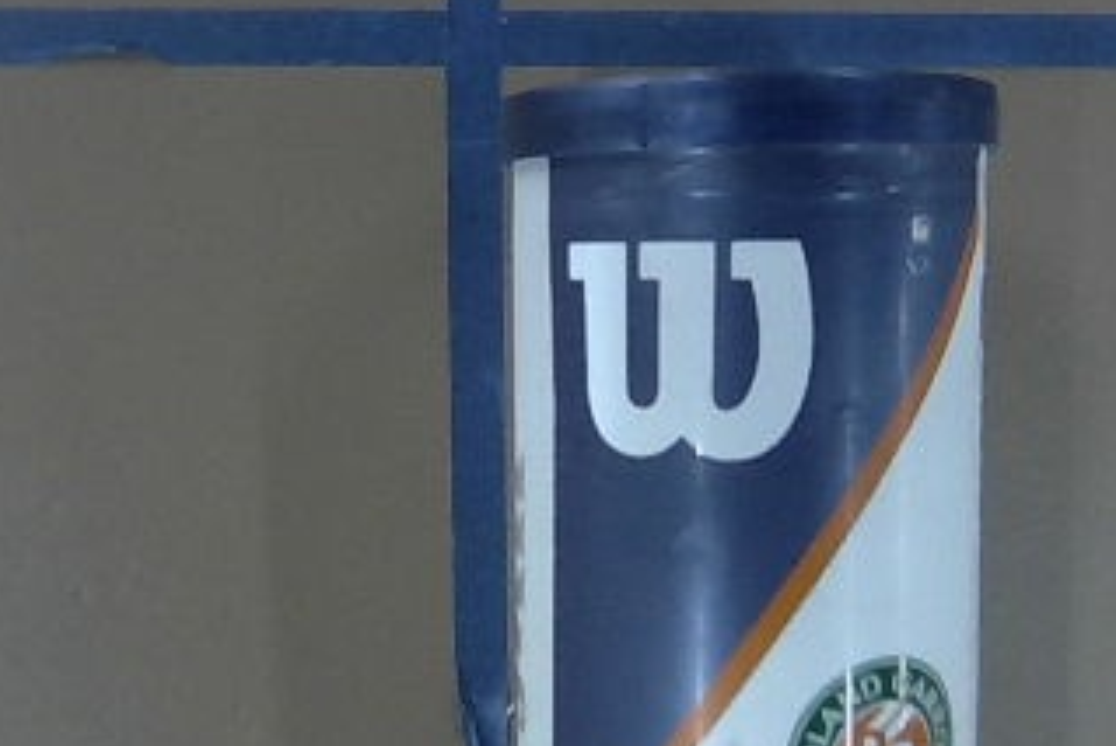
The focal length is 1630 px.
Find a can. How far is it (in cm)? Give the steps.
Pixel: (746, 253)
Opposite edges: (512, 654), (974, 654)
Size in the image = 974 − 512 = 462 px
True size ≈ 6.9 cm
Distance from the camera = focal length × true size / size in the image = 1630 × 6.9 / 462 = 24.3 cm
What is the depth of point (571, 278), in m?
0.234
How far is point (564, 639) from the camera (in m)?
0.242
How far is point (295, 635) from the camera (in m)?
0.299
